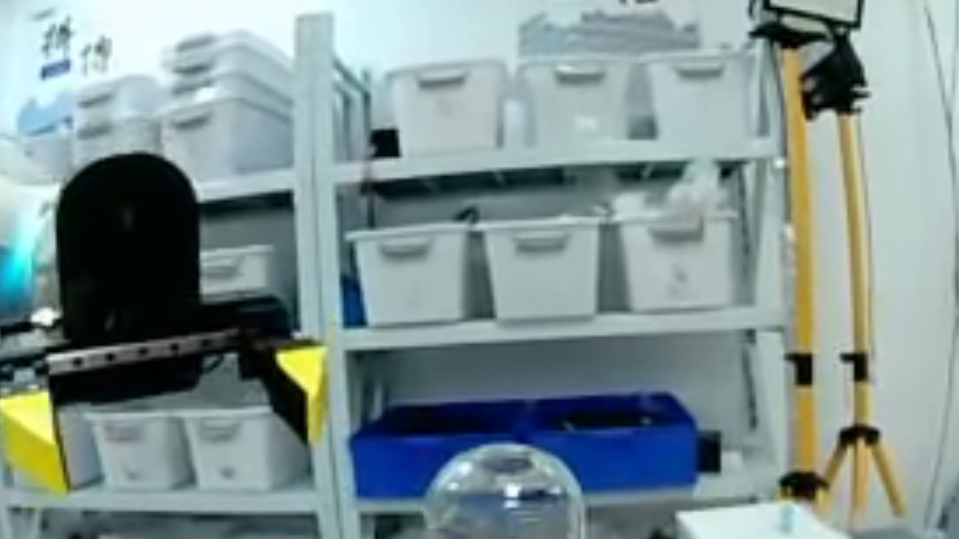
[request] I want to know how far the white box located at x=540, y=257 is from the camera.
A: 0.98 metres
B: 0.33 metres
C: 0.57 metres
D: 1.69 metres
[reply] D
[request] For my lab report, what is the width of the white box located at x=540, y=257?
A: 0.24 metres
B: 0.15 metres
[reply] A
